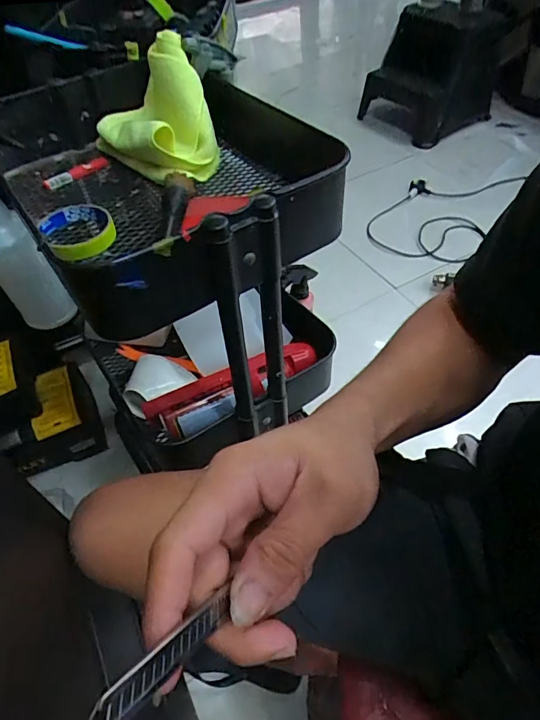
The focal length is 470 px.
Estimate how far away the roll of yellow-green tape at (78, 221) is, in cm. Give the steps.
Edges: (39, 231), (116, 231)
Actual span ≈ 8.8 cm
Apparent span = 116 − 39 = 77 px
Depth = focal length × actual span ÷ apparent span = 470 × 8.8 ÷ 77 = 53.7 cm
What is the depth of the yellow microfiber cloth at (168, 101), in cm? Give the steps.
Edges: (159, 31), (159, 182)
Actual span ≈ 19.5 cm
Apparent span = 182 − 31 = 151 px
Depth = focal length × actual span ÷ apparent span = 470 × 19.5 ÷ 151 = 60.7 cm
